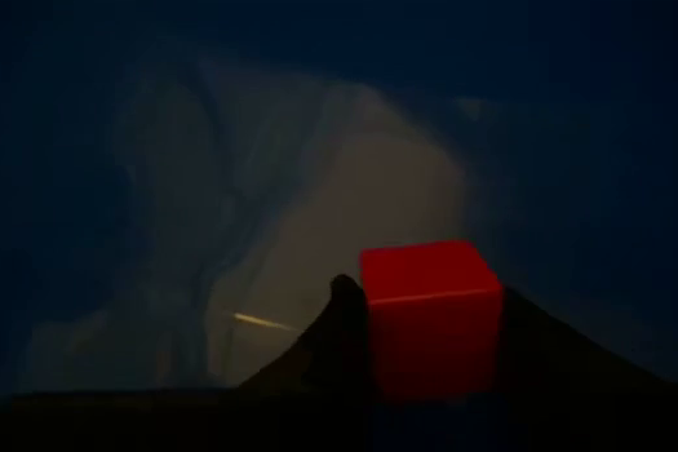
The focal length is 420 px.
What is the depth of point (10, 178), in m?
0.14
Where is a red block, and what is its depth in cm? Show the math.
Location: (430, 282)
Edges: (427, 244), (444, 398)
Span in the image = sqrt((444 - 427)^2 + (398 - 244)^2) = 155 px
True span ≈ 3.9 cm
Distance = focal length * true span / span in the image = 420 * 3.9 / 155 = 10.6 cm
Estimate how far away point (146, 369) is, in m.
0.13
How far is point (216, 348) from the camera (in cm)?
13.2
